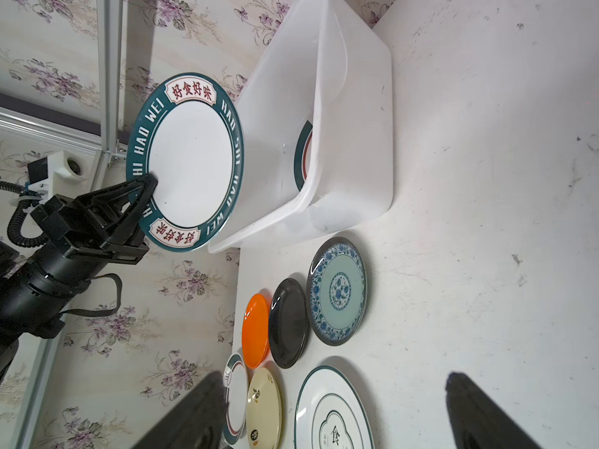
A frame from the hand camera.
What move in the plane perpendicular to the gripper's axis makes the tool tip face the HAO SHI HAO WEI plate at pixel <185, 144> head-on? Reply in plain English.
In the wrist camera view, aligning the jaws with the HAO SHI HAO WEI plate at pixel <185, 144> takes a move of 176 mm left and 23 mm up.
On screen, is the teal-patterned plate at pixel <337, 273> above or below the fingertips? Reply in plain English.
In the picture, the teal-patterned plate at pixel <337, 273> is above the fingertips.
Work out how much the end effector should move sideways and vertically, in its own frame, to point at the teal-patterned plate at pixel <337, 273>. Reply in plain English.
The in-plane displacement from the gripper axis to the teal-patterned plate at pixel <337, 273> amounts to 9 mm right and 174 mm down.
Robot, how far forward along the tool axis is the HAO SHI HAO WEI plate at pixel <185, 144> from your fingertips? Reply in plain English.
The gripper's remaining advance to be level with the HAO SHI HAO WEI plate at pixel <185, 144> is 275 mm.
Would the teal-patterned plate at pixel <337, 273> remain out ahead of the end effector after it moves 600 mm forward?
Nope.
